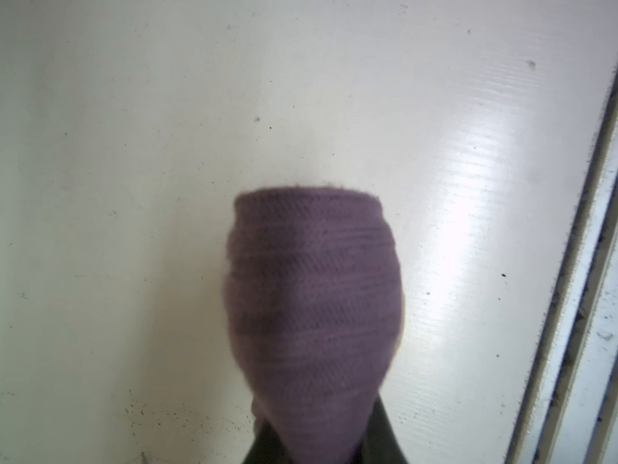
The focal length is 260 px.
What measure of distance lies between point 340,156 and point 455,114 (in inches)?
3.14

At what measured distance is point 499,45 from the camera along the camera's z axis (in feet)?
0.515

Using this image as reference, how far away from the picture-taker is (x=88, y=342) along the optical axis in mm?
222

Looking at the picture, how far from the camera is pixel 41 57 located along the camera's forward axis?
21.7 cm

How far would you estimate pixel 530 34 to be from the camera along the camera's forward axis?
15.4 cm

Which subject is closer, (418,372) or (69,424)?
(418,372)

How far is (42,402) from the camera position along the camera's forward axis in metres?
0.233

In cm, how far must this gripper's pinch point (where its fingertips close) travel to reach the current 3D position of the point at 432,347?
11.6

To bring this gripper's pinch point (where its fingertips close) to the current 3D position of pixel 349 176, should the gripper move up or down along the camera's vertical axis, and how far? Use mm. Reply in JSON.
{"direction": "up", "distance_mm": 87}

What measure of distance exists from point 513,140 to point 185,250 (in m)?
0.241

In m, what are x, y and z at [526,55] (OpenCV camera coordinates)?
(0.139, -0.105, 0.155)

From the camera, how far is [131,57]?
20.3 centimetres

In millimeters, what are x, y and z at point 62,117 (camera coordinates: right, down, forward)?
(-193, -84, 216)

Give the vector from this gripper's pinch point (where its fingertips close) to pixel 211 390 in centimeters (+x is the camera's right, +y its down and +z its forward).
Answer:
(-8.1, 6.4, 11.1)

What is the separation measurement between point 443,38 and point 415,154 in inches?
2.82

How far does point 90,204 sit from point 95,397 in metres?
0.147

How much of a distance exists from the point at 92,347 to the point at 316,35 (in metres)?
0.283

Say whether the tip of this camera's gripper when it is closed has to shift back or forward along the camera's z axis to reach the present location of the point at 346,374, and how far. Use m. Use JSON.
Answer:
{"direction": "back", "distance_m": 0.037}

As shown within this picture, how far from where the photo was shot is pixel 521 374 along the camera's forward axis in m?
0.165

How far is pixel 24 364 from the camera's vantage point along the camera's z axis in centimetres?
23.4

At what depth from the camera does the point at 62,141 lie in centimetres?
21.7

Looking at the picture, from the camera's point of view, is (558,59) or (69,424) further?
(69,424)

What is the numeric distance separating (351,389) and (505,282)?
0.532ft

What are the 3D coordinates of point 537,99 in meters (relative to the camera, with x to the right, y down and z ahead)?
(0.147, -0.079, 0.155)

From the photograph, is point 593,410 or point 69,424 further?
point 69,424
